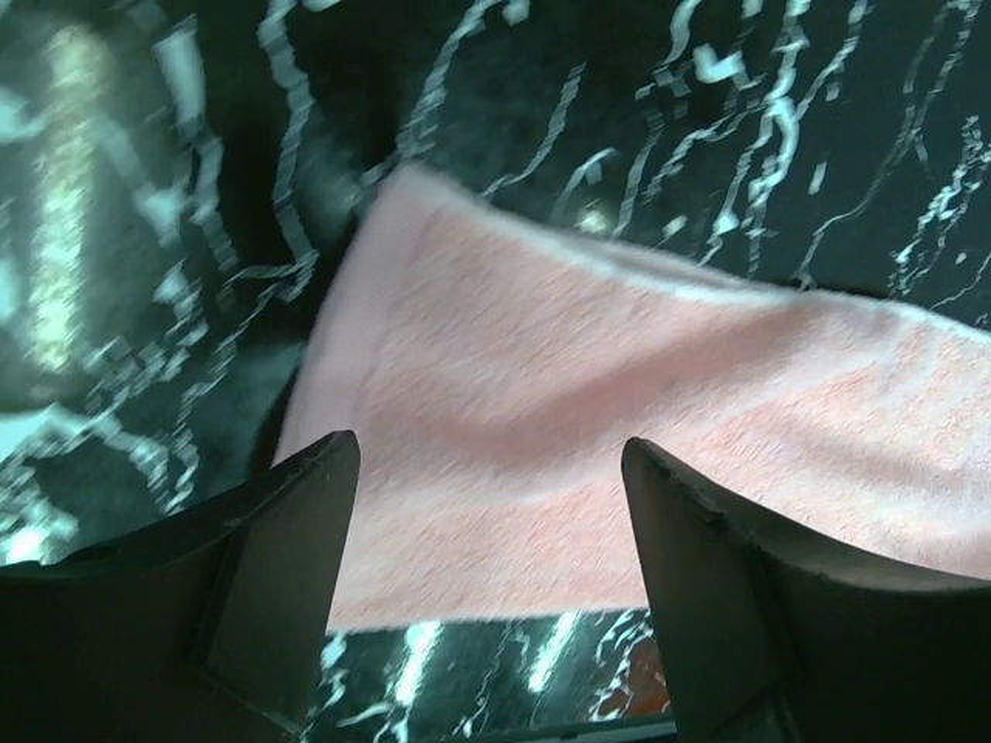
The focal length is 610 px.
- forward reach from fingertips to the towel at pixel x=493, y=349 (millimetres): 51
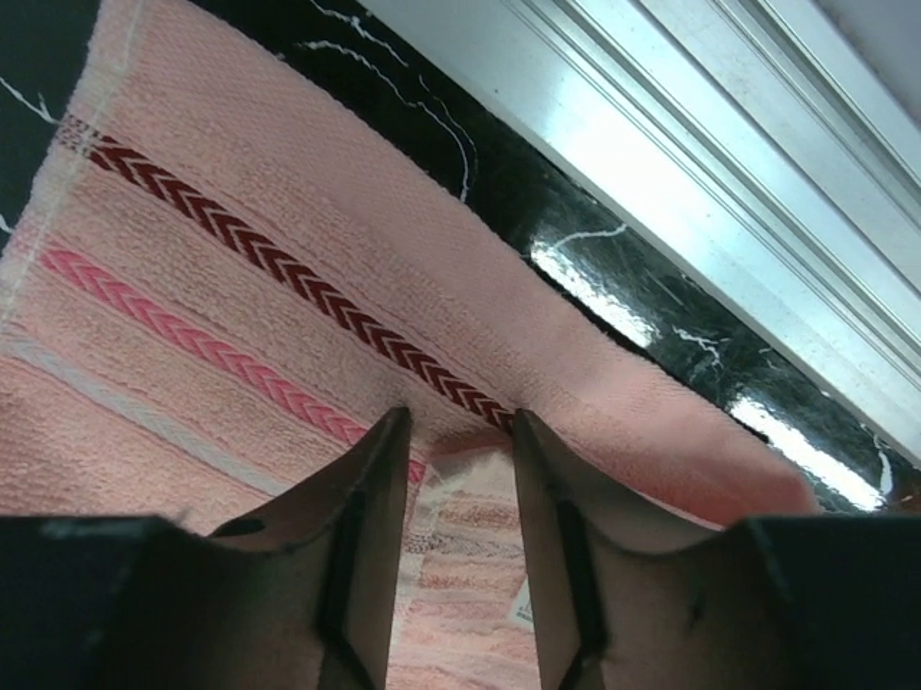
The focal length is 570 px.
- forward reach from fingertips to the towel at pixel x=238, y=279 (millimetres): 16
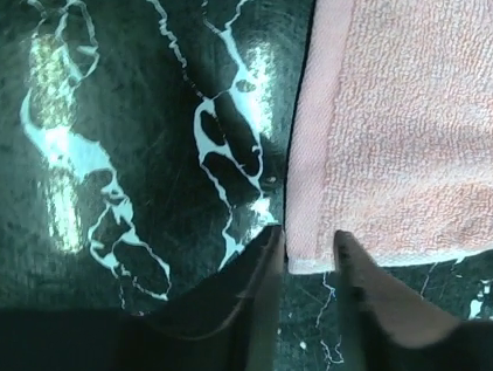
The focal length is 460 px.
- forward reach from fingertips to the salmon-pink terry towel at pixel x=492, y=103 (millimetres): 72
